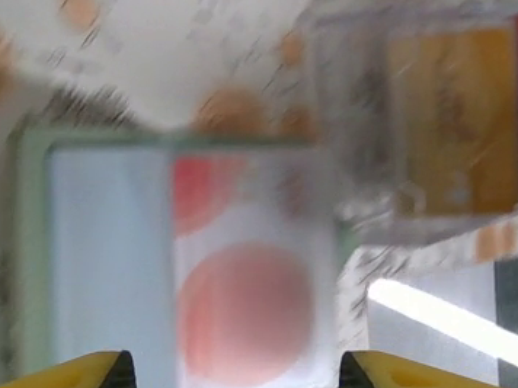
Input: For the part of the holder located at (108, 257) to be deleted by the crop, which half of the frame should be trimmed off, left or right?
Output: left
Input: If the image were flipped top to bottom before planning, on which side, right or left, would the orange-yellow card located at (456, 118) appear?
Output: right
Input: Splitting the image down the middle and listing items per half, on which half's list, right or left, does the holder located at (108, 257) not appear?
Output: right
